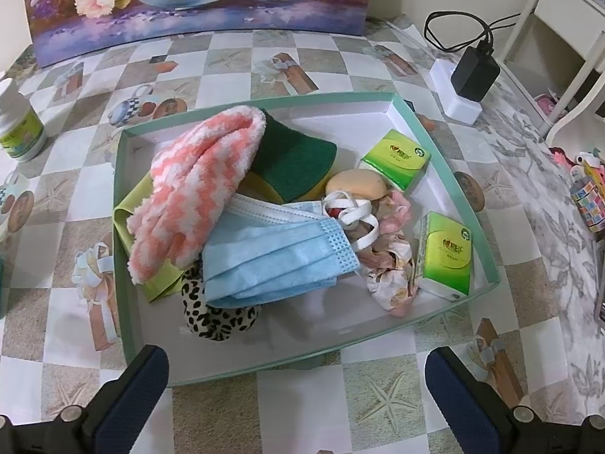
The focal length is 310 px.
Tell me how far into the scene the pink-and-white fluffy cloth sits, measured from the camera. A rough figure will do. about 18 centimeters
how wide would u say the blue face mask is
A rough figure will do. about 8 centimeters
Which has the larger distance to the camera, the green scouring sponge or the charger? the charger
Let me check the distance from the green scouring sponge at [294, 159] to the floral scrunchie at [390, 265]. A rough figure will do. about 11 centimeters
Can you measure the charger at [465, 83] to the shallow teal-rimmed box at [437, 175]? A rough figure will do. about 16 centimeters
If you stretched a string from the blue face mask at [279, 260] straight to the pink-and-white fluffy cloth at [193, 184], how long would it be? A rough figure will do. about 7 centimeters
